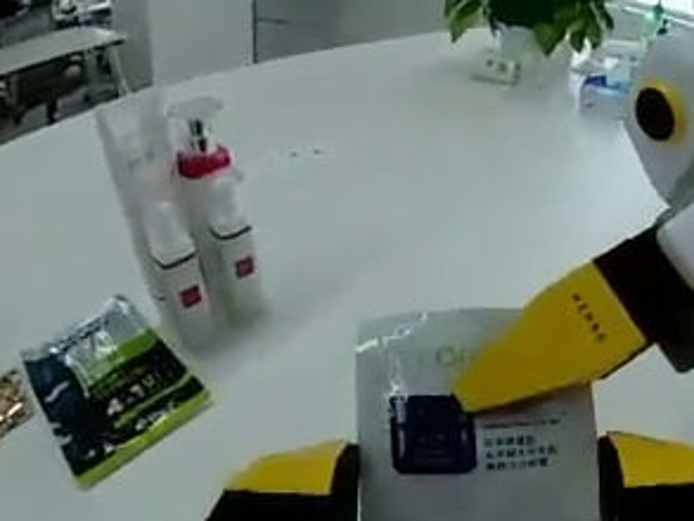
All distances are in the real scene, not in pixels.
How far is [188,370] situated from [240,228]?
0.109m

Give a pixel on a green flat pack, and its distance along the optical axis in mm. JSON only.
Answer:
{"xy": [119, 384], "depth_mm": 337}

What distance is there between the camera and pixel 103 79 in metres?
2.920

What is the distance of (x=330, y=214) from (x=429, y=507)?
1.442 ft

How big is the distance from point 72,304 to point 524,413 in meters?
0.427

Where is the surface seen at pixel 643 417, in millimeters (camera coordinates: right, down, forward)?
(193, 113, 285)

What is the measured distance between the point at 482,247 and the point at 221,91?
732mm

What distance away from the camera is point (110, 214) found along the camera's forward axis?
0.555m

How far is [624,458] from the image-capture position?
0.084m

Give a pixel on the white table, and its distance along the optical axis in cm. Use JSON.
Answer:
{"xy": [401, 185], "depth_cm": 58.7}

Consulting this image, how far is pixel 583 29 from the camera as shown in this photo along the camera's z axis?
38.02 inches

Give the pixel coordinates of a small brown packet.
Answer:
(3, 406)

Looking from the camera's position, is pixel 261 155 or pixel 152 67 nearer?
pixel 261 155

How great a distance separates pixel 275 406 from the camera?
12.84 inches

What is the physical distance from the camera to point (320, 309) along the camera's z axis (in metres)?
0.408

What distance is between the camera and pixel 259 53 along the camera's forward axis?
3.596 meters

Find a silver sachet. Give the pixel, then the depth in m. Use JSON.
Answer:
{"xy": [479, 427], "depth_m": 0.120}

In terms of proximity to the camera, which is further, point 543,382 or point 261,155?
point 261,155

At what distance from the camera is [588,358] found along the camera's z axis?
0.107 meters

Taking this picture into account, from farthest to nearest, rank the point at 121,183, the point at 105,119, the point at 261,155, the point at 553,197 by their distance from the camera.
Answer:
the point at 261,155
the point at 553,197
the point at 121,183
the point at 105,119

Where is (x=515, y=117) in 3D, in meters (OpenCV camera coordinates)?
(0.286, -0.249, 0.807)
